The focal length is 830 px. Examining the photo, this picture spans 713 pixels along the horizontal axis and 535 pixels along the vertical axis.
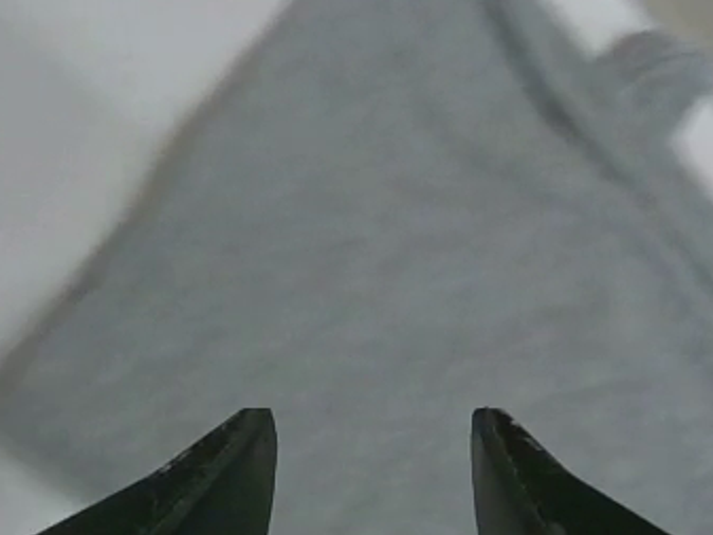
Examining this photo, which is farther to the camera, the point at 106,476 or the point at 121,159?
the point at 121,159

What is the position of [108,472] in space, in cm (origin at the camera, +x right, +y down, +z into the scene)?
(-7.1, 5.9, 23.6)

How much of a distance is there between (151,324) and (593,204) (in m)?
0.22

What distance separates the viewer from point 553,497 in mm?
95

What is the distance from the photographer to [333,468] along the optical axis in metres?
0.28

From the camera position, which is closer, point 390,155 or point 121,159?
point 121,159

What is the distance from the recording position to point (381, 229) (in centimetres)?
31.0

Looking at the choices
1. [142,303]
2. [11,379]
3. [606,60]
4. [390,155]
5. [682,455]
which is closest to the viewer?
[11,379]

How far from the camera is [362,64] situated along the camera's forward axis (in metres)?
0.32

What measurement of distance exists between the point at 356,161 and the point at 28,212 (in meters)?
0.12

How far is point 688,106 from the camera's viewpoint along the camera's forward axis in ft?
1.46

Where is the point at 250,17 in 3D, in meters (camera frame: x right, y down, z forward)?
(-0.037, -0.088, 0.301)

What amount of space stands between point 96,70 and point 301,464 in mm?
140

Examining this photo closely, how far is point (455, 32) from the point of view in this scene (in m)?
0.36

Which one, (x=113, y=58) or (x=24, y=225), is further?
(x=113, y=58)

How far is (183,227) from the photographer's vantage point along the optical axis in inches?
10.51

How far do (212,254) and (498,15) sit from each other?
0.19 m

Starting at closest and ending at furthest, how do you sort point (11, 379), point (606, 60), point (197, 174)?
1. point (11, 379)
2. point (197, 174)
3. point (606, 60)

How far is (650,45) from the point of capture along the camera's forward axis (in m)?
0.43

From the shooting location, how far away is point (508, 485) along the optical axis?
0.11 metres

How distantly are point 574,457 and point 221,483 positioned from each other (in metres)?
0.26

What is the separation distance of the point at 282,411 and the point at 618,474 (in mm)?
167

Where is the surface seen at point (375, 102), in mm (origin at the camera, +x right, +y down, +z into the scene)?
(8, -63, 323)
